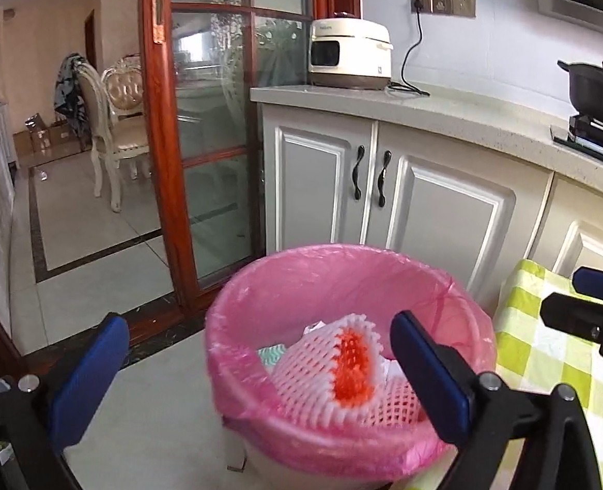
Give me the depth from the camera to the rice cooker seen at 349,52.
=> 79.0 cm
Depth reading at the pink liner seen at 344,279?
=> 37.0 cm
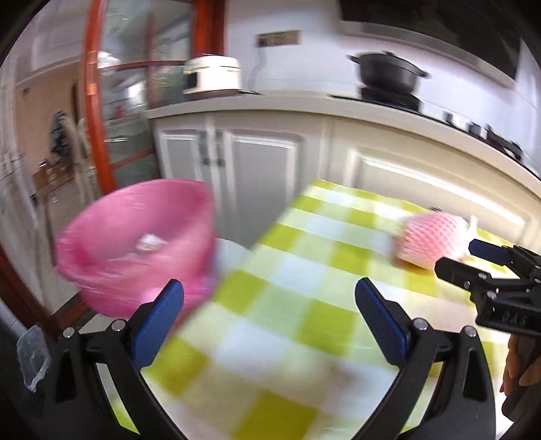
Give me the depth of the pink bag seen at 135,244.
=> 33.8 cm
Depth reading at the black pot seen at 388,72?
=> 43.2 cm
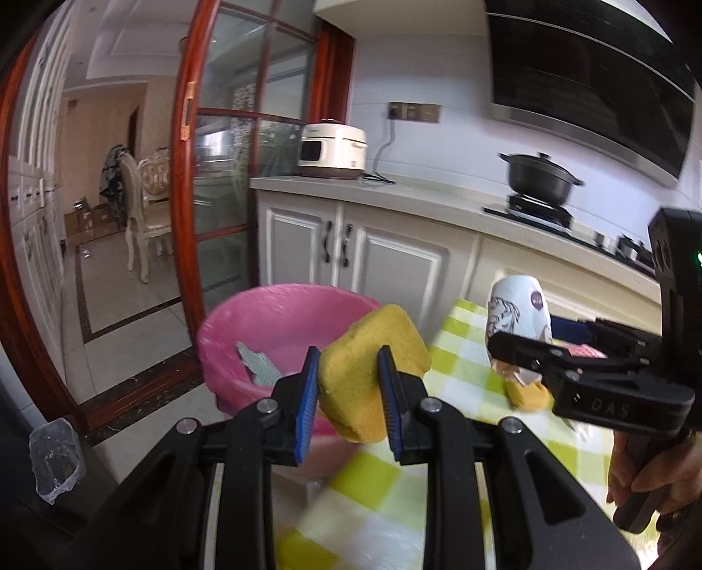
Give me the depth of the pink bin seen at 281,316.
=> 42.3 cm
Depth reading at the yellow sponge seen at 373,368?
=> 11.6 cm
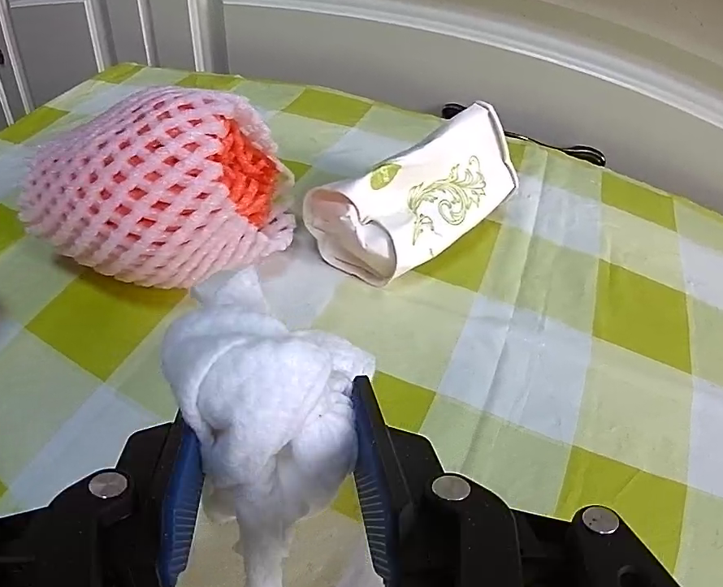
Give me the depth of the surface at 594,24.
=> 27.2 cm
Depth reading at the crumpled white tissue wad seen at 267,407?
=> 9.8 cm
